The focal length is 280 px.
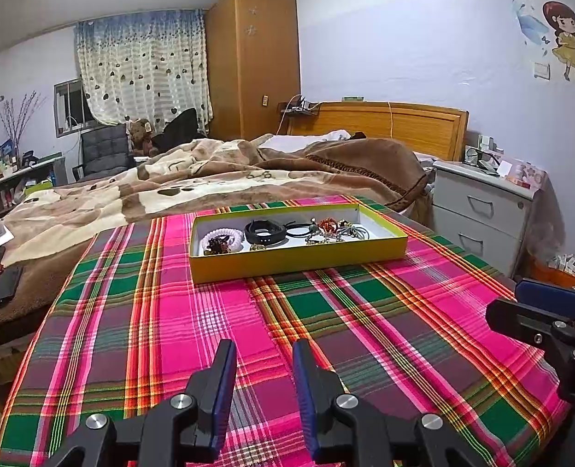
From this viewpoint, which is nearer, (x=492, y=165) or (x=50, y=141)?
(x=492, y=165)

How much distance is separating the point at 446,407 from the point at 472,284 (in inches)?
8.29

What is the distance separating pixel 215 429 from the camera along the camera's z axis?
6.4 centimetres

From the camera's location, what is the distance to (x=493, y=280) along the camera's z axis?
12.46 inches

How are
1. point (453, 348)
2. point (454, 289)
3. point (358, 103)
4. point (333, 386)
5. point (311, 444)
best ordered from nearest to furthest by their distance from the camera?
point (311, 444) < point (333, 386) < point (453, 348) < point (454, 289) < point (358, 103)

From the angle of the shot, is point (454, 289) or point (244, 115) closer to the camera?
point (454, 289)

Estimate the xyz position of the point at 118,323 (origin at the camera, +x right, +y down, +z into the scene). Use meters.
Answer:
(-0.167, 0.085, 0.232)

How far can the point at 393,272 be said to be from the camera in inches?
13.23

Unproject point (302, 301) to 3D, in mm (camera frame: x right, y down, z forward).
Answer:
(16, 68, 278)

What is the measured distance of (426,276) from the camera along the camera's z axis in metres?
0.327

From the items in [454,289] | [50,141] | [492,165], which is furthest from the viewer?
[50,141]

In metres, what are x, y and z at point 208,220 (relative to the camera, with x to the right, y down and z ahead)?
(-0.123, -0.021, 0.433)

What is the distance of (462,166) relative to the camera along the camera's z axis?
91.4 centimetres

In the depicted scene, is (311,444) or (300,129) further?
(300,129)

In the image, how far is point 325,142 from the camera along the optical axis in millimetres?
1327

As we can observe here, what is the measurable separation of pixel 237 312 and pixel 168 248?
19.7cm

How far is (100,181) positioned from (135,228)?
114.2 centimetres

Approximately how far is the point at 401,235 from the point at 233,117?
213.9 centimetres

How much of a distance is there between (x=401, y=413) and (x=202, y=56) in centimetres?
300.7

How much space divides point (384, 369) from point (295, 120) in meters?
2.278

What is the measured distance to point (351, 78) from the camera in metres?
1.730

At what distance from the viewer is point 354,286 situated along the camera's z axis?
306 millimetres

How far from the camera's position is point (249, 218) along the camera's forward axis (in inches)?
17.66
